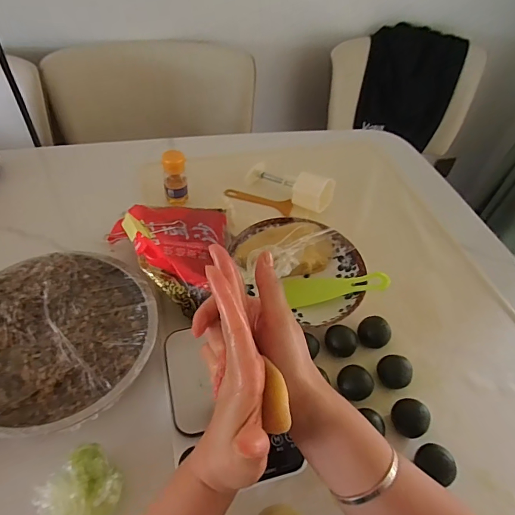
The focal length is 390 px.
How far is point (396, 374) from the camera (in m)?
0.468
